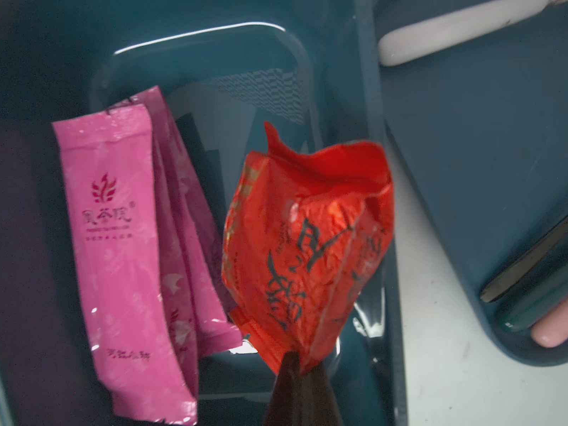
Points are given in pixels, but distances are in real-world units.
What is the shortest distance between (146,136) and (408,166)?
15.0 cm

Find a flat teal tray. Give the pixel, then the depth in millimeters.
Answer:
(481,166), 154 millimeters

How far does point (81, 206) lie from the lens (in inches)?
4.65

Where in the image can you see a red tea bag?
(305, 240)

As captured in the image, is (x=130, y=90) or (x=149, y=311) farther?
(x=130, y=90)

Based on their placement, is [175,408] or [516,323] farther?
[516,323]

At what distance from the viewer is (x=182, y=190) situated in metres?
0.13

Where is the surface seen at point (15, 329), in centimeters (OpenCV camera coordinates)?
(-11.3, 4.5, 9.4)

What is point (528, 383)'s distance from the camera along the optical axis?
161mm

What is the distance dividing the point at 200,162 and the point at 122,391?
0.427ft

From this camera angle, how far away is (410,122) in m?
0.15

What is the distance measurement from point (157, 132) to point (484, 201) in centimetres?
19.8

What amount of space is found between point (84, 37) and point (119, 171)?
77mm

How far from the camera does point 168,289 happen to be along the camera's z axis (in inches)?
4.79

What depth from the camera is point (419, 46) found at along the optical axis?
14.1cm

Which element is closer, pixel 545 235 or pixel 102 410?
pixel 102 410

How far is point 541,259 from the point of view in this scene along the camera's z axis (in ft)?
0.51

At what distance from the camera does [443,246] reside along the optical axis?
15.5 cm

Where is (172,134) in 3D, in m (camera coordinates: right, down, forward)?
(-0.062, -0.041, 0.130)
